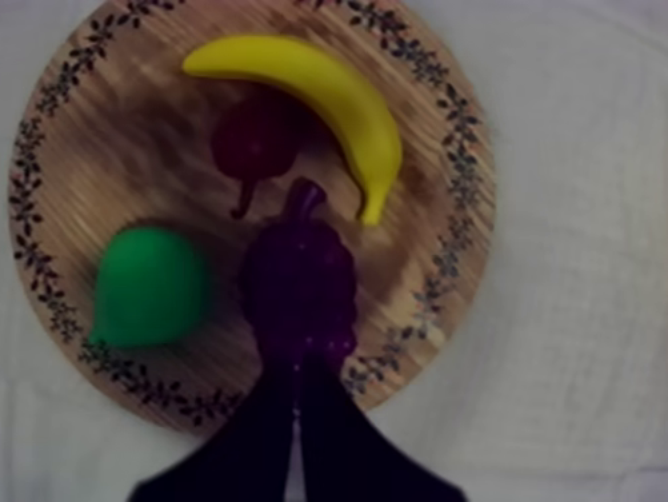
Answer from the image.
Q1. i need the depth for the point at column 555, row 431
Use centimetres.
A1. 32.3 cm

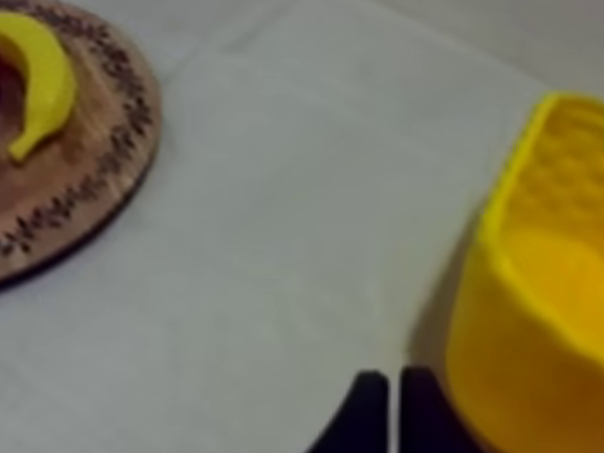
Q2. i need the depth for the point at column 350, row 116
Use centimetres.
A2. 50.2 cm

